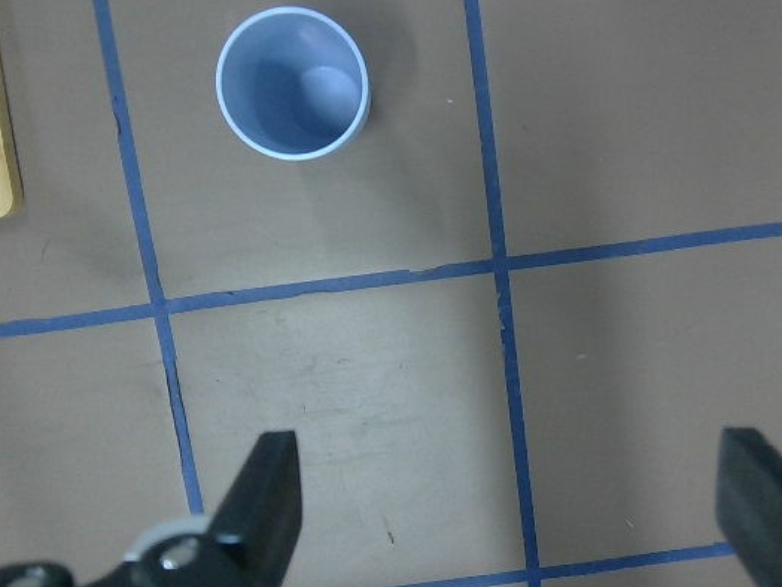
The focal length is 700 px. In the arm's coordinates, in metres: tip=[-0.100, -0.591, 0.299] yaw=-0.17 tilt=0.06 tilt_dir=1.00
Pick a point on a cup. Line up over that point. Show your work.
Cup: at (291, 70)
Where the gripper would land: (474, 258)
Gap right in the image ≈ -0.116 m
Gap up in the image ≈ 0.125 m
Image right, in the arm's axes = (cos(yaw), sin(yaw)) = (cos(-0.17), sin(-0.17)) = (0.986, -0.169)
Image up, in the arm's axes = (-sin(yaw), cos(yaw)) = (0.169, 0.986)
Move = gap right · image right + gap up · image up = -0.116 · (0.986, -0.169) + 0.125 · (0.169, 0.986) = (-0.093, 0.143) m
Target = tip + move = (-0.100, -0.591) + (-0.093, 0.143) = (-0.193, -0.448) m
Length of the move = √((-0.093)² + 0.143²) = 0.171 m
Lined up already (within 0.02 m)? 0.171 ≥ 0.02, so no
